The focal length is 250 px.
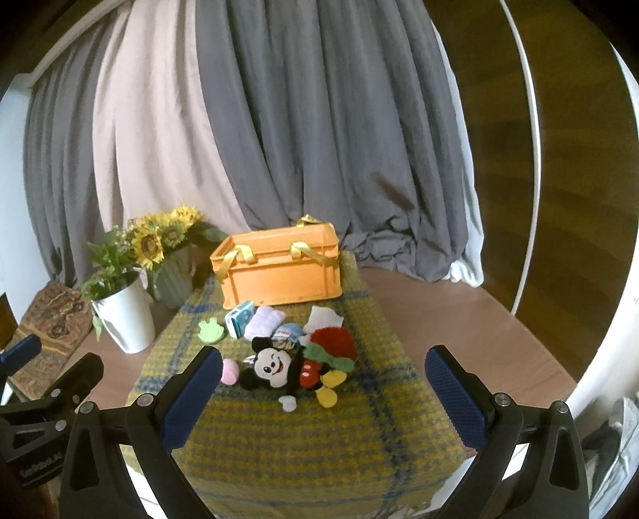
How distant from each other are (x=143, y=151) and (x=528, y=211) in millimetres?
1000

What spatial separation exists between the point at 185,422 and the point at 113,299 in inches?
18.50

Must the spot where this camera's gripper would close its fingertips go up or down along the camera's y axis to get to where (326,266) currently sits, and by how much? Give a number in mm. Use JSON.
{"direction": "up", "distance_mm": 55}

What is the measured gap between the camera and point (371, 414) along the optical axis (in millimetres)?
294

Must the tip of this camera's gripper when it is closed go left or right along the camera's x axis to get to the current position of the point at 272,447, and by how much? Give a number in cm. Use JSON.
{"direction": "left", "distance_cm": 6.6}

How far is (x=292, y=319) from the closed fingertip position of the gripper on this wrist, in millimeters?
401

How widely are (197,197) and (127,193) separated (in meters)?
0.251

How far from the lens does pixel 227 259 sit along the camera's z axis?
497mm

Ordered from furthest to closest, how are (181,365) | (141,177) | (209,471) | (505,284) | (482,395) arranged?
(141,177), (505,284), (181,365), (209,471), (482,395)

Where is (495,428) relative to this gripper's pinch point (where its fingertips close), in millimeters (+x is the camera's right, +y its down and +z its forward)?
(50, 9, -80)

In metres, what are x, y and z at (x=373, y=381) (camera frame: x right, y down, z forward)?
(0.077, 0.165, 0.349)

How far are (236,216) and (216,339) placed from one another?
431 mm

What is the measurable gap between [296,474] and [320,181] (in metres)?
0.637

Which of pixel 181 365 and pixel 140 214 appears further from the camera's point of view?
pixel 140 214

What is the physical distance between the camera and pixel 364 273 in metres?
0.706

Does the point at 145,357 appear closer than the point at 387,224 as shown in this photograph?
Yes

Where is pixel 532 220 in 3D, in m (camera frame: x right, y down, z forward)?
(0.427, -0.110, 0.359)

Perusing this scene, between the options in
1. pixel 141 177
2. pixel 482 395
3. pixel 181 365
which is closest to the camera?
pixel 482 395

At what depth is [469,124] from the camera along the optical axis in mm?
476

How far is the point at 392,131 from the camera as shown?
52.0 centimetres

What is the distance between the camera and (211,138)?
613 millimetres

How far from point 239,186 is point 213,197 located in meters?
0.088

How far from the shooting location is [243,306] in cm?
48.6

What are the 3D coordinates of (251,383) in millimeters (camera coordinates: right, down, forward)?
(-112, 168, 344)

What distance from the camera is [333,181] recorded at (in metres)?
0.638

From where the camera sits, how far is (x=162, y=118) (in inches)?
19.87
